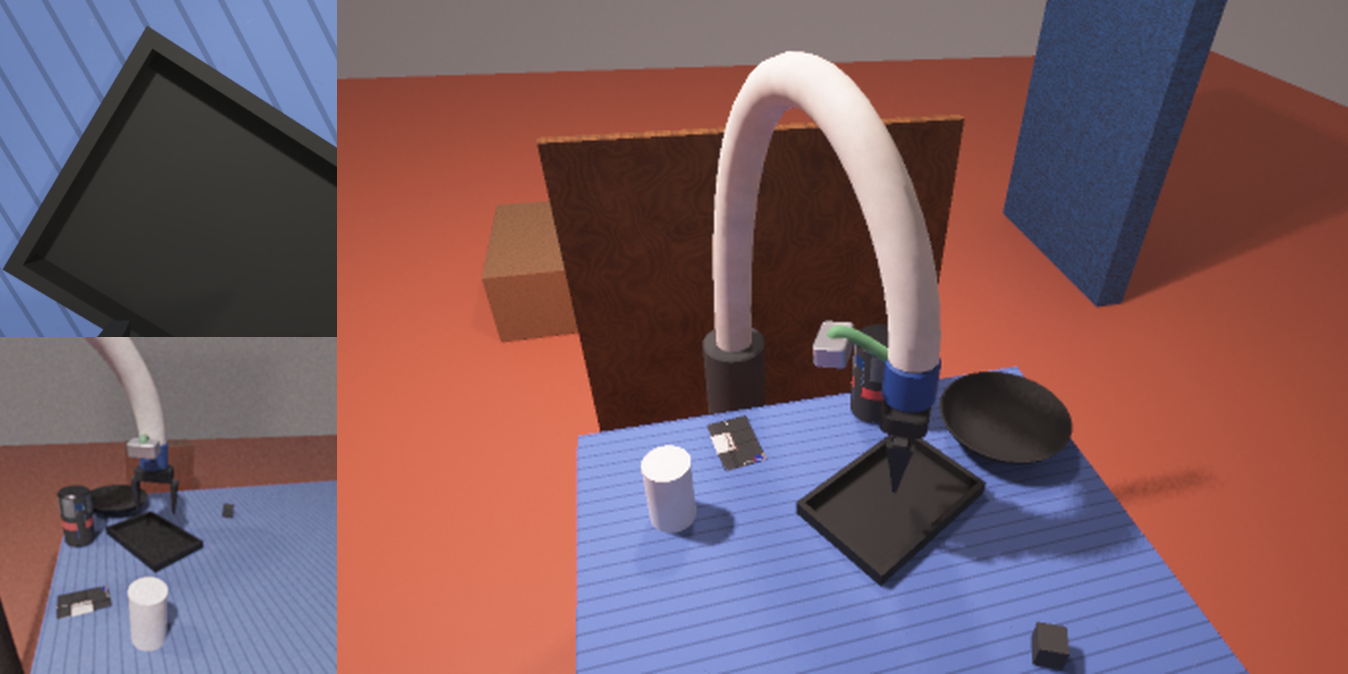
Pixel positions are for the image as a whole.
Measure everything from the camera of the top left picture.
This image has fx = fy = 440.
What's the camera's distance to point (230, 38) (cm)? 20.7 cm
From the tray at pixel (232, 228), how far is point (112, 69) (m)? 0.098 m
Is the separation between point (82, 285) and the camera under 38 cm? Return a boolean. true
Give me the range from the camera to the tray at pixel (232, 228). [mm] 218 mm
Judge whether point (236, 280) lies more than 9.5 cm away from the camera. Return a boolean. true
